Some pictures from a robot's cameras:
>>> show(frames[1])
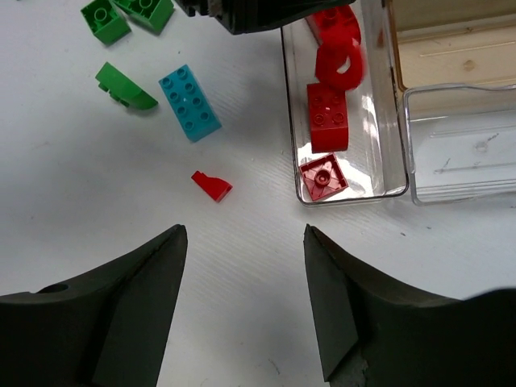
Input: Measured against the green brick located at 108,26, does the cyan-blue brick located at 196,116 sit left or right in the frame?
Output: right
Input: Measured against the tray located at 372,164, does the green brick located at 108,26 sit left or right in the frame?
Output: left
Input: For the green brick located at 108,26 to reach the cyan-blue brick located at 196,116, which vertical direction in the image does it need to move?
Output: down
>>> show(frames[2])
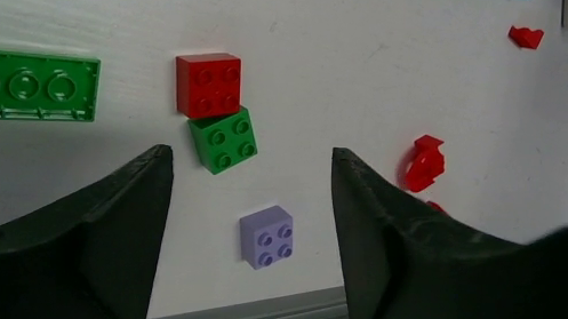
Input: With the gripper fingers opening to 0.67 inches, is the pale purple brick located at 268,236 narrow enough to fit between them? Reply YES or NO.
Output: NO
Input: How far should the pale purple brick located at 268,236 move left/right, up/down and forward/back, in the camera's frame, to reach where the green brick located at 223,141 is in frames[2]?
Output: left 1.0 inches; up 2.6 inches; back 1.5 inches
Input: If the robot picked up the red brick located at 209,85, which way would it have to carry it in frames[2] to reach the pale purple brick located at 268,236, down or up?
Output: down
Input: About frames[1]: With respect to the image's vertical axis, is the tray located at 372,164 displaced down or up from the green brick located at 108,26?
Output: down
